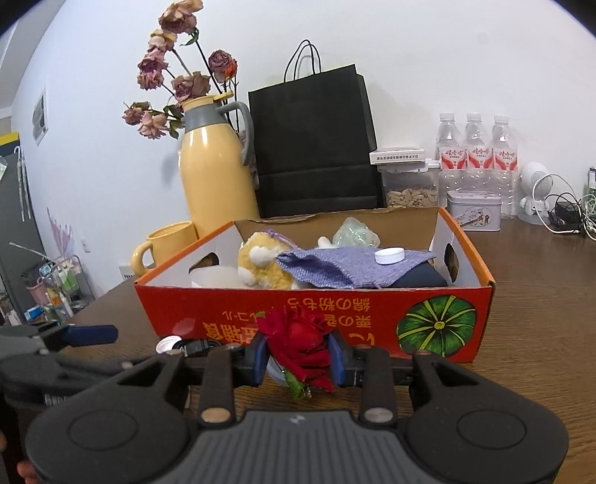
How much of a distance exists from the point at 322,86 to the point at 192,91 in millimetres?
268

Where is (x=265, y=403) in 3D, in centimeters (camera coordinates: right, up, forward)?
(-2.5, -10.1, 18.8)

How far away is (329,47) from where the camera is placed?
489mm

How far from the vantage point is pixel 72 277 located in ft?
4.21

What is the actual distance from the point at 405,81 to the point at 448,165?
0.700ft

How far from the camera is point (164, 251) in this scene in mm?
456

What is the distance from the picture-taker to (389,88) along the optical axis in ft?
1.62

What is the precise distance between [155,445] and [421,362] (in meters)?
0.08

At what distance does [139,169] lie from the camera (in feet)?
2.86

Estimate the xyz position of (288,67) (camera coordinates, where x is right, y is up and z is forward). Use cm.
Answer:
(-2.4, 49.0, 54.4)

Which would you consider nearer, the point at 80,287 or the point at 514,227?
the point at 514,227

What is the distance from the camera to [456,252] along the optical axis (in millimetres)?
246

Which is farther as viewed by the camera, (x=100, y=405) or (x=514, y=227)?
(x=514, y=227)

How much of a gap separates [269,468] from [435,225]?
0.38m

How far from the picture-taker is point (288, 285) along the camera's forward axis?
0.25m

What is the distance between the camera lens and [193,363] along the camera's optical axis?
9.0cm

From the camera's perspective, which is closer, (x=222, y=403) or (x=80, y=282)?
(x=222, y=403)
